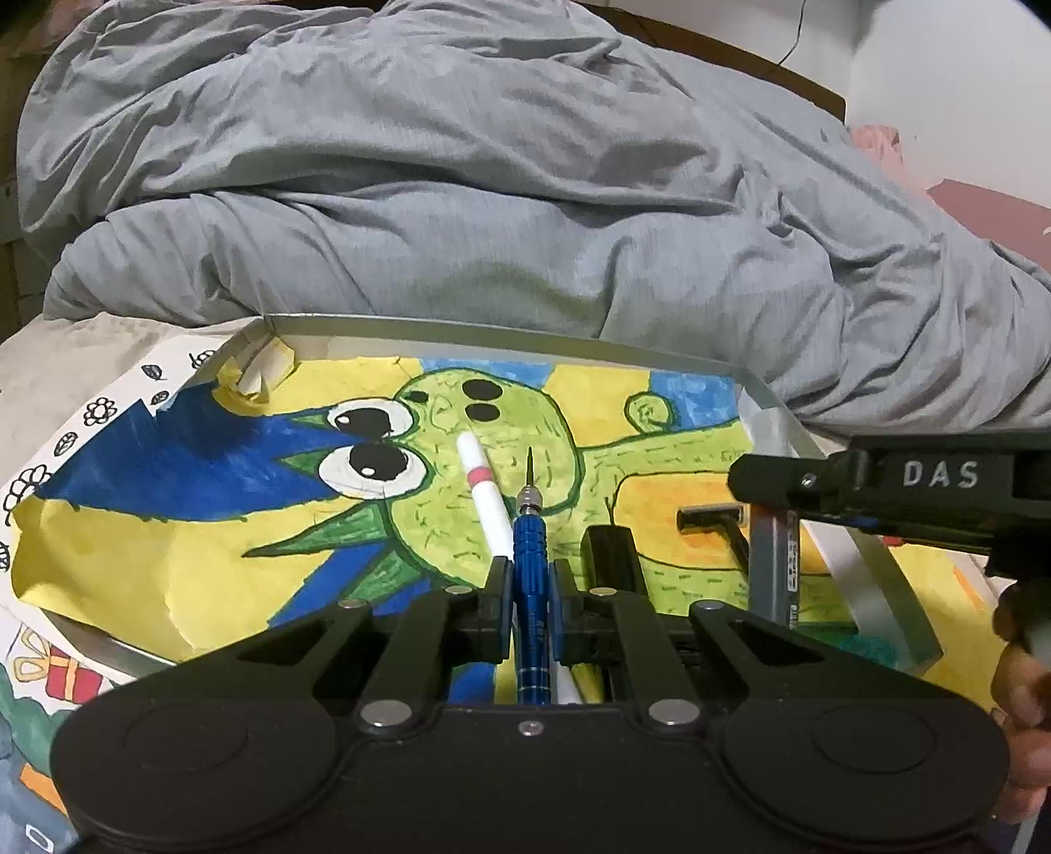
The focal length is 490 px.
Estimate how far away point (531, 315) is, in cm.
31.8
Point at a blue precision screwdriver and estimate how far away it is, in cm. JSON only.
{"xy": [530, 558], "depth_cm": 15.2}
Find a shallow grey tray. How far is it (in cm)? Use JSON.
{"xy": [500, 331], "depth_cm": 31.7}
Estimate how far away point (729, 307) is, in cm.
31.0
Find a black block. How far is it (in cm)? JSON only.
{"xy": [611, 558], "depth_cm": 18.3}
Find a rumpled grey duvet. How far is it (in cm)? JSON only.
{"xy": [492, 196], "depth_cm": 31.7}
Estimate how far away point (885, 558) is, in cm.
18.6
